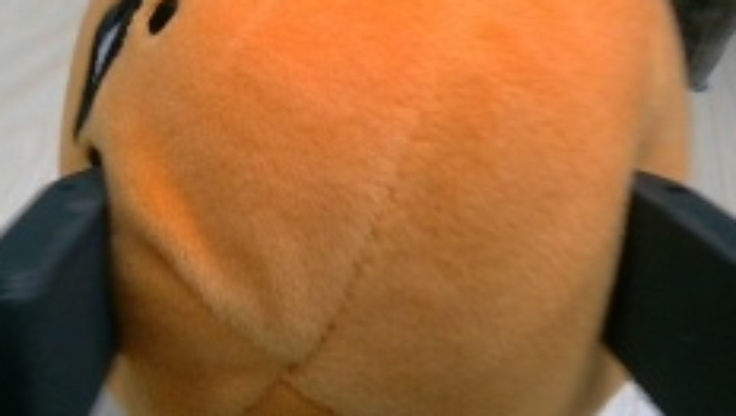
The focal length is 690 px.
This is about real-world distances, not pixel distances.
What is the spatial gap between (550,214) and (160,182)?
4.3 centimetres

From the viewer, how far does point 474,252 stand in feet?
0.24

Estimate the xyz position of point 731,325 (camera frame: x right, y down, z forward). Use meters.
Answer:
(0.037, 0.012, 0.075)

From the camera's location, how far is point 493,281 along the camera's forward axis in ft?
0.25

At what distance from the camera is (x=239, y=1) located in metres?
0.08

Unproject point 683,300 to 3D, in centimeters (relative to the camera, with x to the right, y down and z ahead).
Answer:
(3.5, 1.0, 8.1)

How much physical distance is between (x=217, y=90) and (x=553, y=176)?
0.122 ft

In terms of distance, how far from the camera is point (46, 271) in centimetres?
6.4

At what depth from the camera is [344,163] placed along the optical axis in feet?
0.23

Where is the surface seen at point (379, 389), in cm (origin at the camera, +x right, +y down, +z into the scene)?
(0.1, 2.0, 7.8)

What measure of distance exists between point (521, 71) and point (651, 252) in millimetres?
29

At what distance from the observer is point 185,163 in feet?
0.25

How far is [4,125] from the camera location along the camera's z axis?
0.21 m

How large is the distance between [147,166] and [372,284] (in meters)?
0.03

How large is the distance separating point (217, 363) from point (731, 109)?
222mm

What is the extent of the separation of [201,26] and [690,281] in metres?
0.06

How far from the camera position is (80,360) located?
74mm

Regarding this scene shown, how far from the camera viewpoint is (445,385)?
0.257 ft
